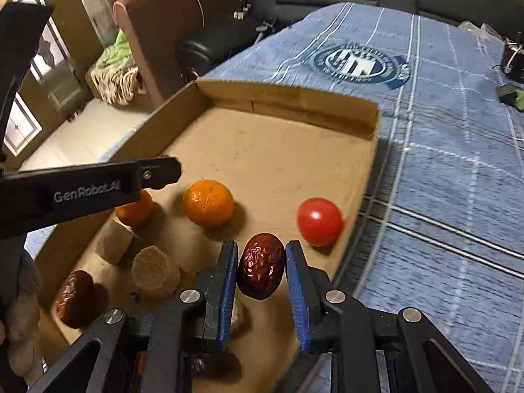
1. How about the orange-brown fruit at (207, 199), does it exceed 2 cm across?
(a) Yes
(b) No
(a) Yes
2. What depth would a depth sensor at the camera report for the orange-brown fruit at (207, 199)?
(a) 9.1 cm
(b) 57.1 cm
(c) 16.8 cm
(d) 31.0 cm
(c) 16.8 cm
